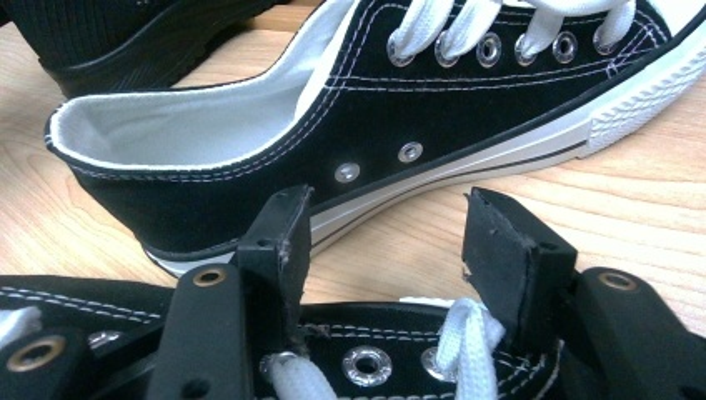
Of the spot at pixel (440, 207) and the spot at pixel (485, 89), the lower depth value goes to the spot at pixel (485, 89).
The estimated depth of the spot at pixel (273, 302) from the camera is 7.3 cm.
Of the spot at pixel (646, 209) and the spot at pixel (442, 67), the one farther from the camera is the spot at pixel (646, 209).
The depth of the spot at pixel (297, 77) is 13.8 cm.
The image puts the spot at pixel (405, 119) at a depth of 11.2 cm.
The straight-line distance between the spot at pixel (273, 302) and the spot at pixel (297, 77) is 9.3 cm.
